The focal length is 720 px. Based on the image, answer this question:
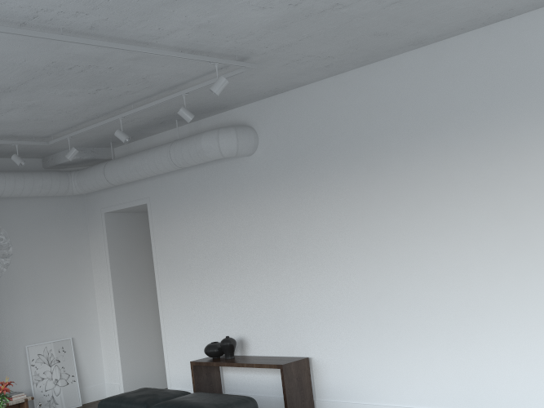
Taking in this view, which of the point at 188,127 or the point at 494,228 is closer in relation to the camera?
the point at 494,228

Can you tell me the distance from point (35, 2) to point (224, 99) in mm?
3220

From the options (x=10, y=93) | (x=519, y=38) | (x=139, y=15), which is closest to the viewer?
(x=139, y=15)

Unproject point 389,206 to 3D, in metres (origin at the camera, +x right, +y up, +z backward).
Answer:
(1.03, -0.03, -6.36)

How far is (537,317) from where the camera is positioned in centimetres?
547

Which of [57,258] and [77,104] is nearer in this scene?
[77,104]

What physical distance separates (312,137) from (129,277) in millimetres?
3845

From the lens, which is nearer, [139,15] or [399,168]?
[139,15]

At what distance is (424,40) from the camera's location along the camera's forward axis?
5.90 m

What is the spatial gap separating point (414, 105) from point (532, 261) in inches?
63.8

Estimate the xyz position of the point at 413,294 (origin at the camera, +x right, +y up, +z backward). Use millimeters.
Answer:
(1213, -783, -6217)

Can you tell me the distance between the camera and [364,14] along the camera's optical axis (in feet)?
16.5

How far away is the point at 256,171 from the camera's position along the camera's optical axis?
747 cm

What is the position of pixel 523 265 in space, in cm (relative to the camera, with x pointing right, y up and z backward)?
(192, -47, -554)

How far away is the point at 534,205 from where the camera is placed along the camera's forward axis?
547 centimetres

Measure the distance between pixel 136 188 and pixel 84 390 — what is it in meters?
2.76

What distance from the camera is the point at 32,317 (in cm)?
893

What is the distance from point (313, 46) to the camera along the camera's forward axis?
569 cm

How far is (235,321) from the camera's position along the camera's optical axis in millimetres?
7765

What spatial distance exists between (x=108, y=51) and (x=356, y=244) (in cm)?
282

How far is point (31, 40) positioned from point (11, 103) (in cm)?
172

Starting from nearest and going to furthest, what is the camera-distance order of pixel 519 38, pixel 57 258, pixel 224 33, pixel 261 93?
pixel 224 33 < pixel 519 38 < pixel 261 93 < pixel 57 258

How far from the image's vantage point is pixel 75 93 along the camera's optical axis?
245 inches
